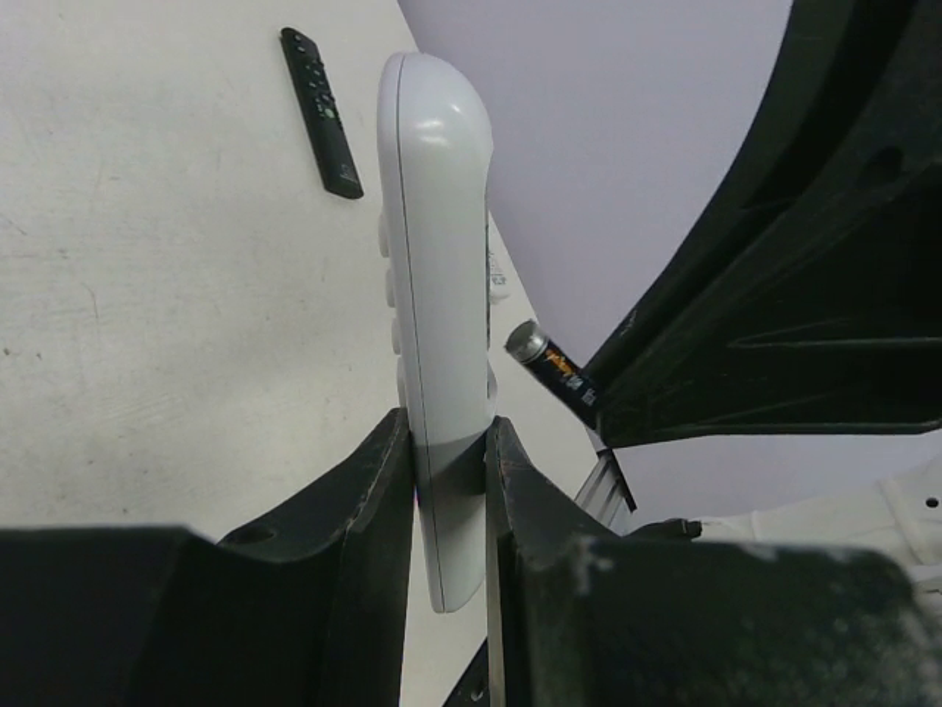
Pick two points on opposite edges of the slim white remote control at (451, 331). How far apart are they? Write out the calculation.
True size ≈ 1.8 cm
Edges: (397, 333), (488, 330)
Apparent size = √((488 - 397)² + (333 - 330)²) = 91 px
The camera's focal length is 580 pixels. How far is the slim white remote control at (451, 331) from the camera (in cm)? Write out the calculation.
Distance from the camera = focal length · true size / apparent size = 580 · 1.8 / 91 = 11.5 cm
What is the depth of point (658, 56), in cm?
67.1
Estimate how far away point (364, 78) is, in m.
0.594
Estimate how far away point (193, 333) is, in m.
0.308
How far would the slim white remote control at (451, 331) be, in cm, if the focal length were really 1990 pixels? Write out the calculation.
Distance from the camera = focal length · true size / apparent size = 1990 · 1.8 / 91 = 39.4 cm
